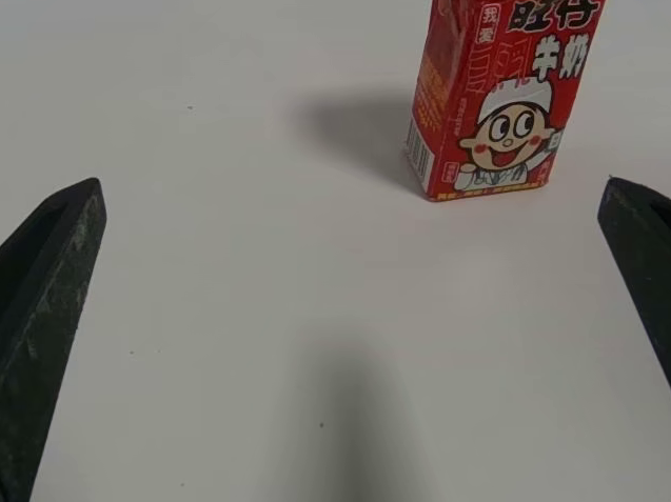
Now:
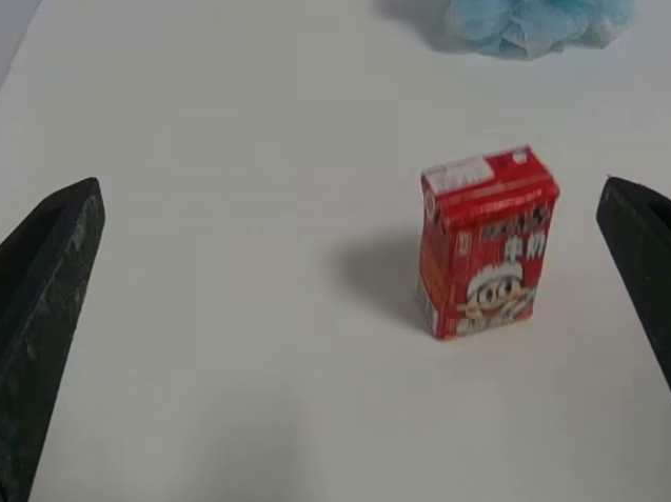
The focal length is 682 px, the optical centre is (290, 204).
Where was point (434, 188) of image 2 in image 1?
out of view
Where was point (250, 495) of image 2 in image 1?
[163, 355]
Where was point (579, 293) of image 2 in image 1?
[606, 167]
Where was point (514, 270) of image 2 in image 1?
[541, 95]
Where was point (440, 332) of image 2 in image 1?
[434, 188]
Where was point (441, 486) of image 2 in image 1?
[427, 362]
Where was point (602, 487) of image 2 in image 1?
[641, 376]
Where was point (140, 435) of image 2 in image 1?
hidden
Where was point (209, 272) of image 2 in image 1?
[145, 113]
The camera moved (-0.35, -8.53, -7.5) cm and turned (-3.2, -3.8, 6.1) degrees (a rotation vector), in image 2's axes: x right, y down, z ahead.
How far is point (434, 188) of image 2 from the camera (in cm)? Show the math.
In image 1: out of view, so can't triangulate
Depth by eye ≈ 26.9 cm
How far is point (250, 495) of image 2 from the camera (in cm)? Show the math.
In image 1: (163, 355)
Lens distortion: small
With the camera's turn undone = (163, 355) rotated by (3.2, 3.8, -6.1) degrees = (225, 324)
Parallax in y = 324 − 495 = -171 px
Pixels from centre = 324 − 204 = 120 px
Depth = (focal length × move down − pixels from centre × move ahead) / parallax = (682 × (-8.53) − 120 × (-7.5)) / (-171) = (-5817.46 − (-900)) / (-171) = -4917.46 / (-171) = 28.8 cm
